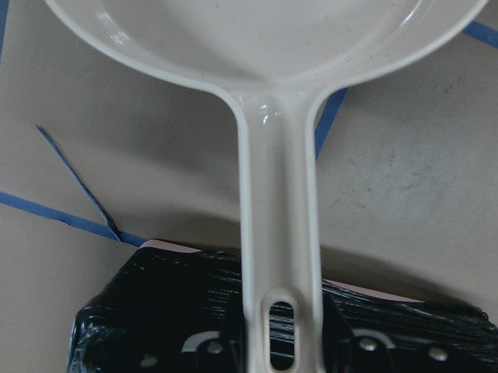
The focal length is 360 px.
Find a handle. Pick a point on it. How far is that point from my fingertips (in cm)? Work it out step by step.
Where the fingertips would meet: at (279, 317), depth: about 16.0 cm
Handle: at (281, 244), depth: about 14.6 cm
Ahead = object depth - fingertip depth = 14.6 - 16.0 = -1.4 cm
Right of the fingertips: about 0.0 cm
Down from the fingertips: about -3.5 cm
Distance = sqrt(ahead^2 + right^2 + down^2) = sqrt((-1.4)^2 + 0.0^2 + (-3.5)^2) = 3.8 cm
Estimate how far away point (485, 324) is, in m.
0.287
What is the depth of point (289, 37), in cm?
18.4
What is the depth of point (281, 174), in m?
0.149
